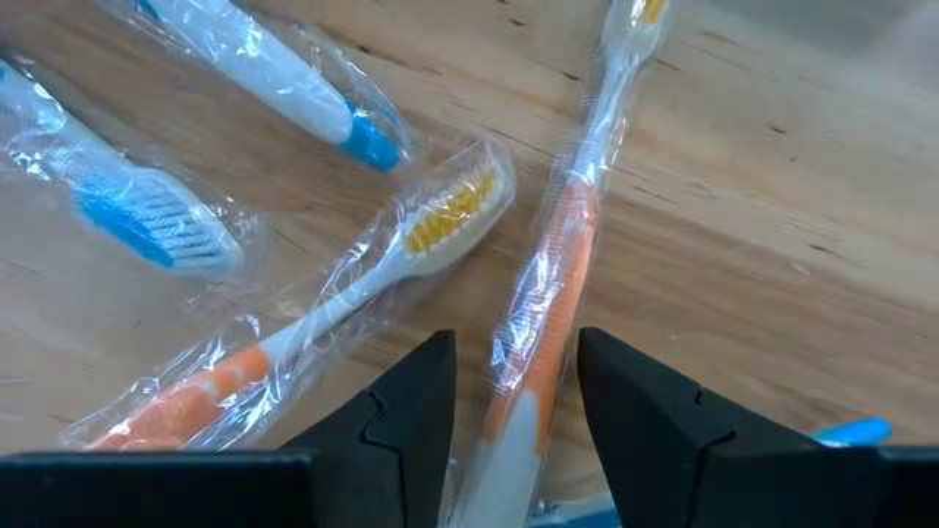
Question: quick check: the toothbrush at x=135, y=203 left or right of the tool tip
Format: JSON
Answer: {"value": "left"}

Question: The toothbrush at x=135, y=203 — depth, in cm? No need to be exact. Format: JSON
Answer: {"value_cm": 10}

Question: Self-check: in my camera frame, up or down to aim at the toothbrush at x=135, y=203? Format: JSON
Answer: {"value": "up"}

